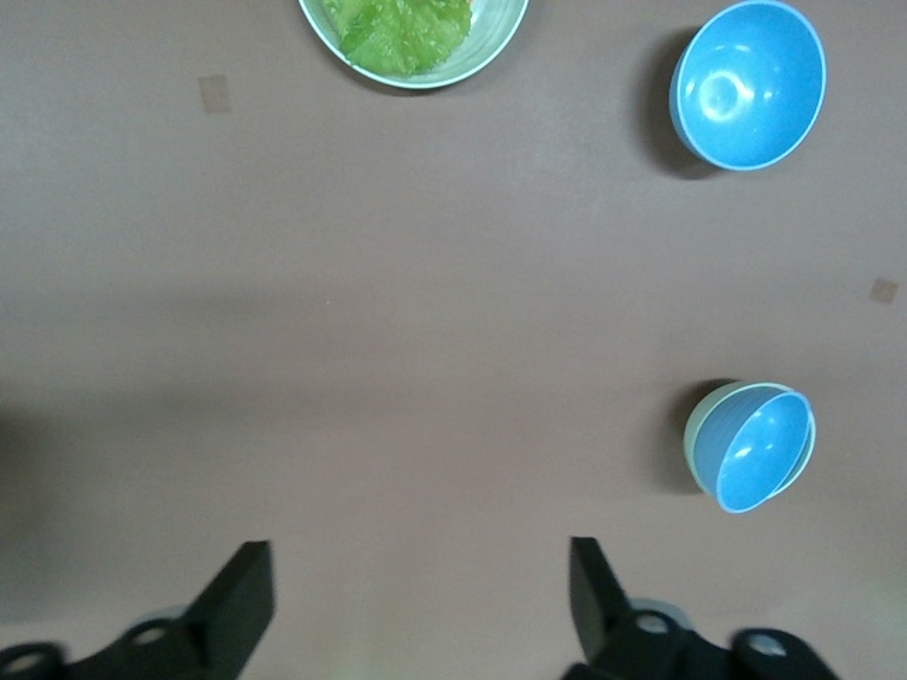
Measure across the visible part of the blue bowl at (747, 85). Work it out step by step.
Physical size ≈ 13.3 cm
Edges: (689, 44), (811, 125)
Size in pixels = √((811 - 689)² + (125 - 44)²) = 146 px
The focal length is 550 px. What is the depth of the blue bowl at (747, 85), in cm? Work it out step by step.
Depth = focal length · physical size / size in pixels = 550 · 13.3 / 146 = 50.1 cm
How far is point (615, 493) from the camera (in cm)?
61.0
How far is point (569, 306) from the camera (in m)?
0.551
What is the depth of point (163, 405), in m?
0.533
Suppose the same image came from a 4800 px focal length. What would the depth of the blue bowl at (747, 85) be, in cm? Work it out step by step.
Depth = focal length · physical size / size in pixels = 4800 · 13.3 / 146 = 437.3 cm
